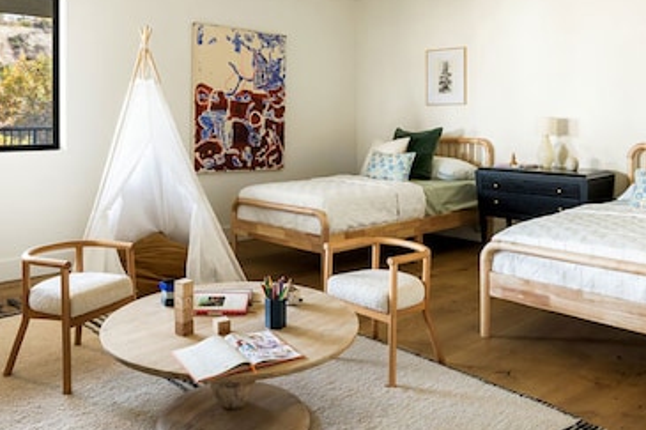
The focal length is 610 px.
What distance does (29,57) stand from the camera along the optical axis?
4.65 meters

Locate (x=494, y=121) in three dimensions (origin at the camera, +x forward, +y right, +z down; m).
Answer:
(5.95, 1.65, -0.92)

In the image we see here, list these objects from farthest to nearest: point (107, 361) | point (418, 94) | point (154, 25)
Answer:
point (418, 94) > point (154, 25) > point (107, 361)

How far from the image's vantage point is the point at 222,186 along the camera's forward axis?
5.92 metres

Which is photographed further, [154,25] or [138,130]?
[154,25]

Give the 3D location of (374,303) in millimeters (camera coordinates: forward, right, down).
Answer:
(2959, 237, 413)

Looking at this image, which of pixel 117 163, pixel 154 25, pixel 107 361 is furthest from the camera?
pixel 154 25

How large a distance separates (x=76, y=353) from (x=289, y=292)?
4.56ft

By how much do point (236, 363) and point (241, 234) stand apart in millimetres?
3170

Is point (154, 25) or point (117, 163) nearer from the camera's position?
point (117, 163)

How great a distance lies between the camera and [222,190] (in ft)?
19.4

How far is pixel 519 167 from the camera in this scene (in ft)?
17.8

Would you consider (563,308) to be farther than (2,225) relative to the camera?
No

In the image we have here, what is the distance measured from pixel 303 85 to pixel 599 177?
3.05 meters

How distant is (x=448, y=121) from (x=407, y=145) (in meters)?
0.58

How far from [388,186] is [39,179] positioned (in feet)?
9.37

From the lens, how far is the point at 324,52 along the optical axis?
6681 mm

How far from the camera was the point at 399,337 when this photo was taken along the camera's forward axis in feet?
11.8

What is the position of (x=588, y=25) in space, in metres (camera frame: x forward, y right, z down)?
(5.26, 2.26, -1.63)

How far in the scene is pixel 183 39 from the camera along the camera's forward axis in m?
5.44

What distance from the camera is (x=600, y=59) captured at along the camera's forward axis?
5.23 metres

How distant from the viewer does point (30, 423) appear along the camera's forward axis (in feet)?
8.30

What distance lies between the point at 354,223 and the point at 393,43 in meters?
2.73
